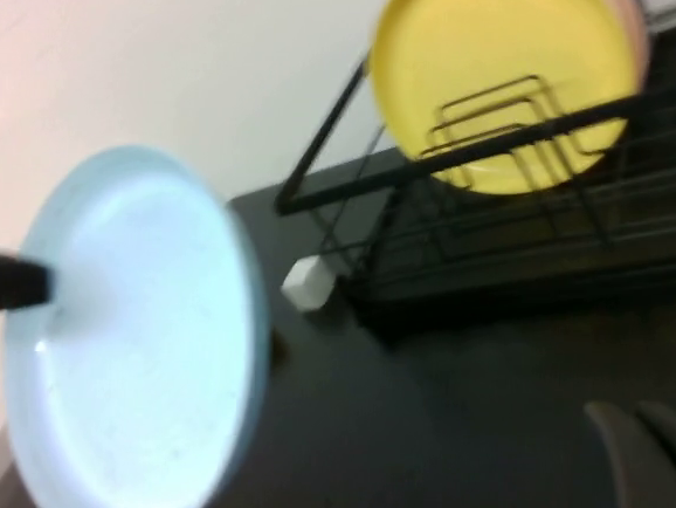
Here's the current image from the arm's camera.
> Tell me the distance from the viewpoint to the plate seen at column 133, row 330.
13.4 in
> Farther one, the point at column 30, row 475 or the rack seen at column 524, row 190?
the rack seen at column 524, row 190
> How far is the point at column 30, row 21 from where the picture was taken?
35.0 in
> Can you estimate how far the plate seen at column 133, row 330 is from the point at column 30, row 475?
3.5 in
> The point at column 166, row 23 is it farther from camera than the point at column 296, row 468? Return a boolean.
true
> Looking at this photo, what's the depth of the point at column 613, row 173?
20.9 in
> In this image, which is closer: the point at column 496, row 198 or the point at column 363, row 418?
the point at column 363, row 418
